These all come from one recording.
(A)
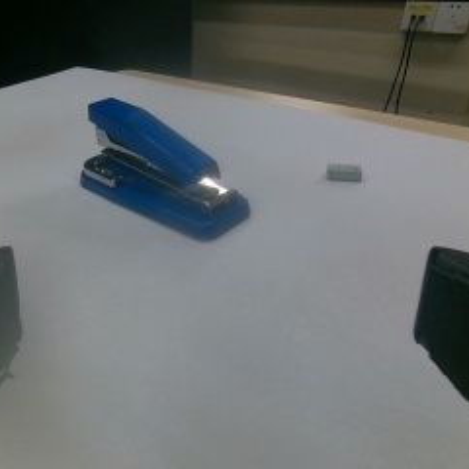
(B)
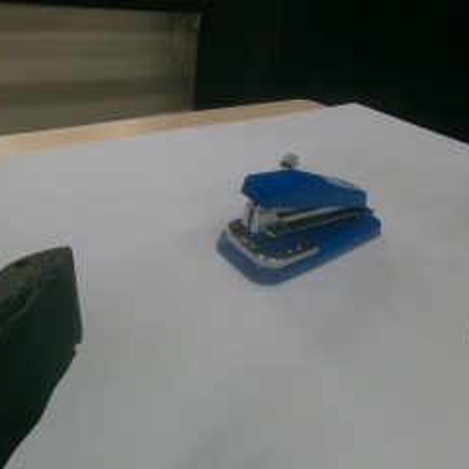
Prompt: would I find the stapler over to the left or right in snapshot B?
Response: Right

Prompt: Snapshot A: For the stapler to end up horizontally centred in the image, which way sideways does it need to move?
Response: Right

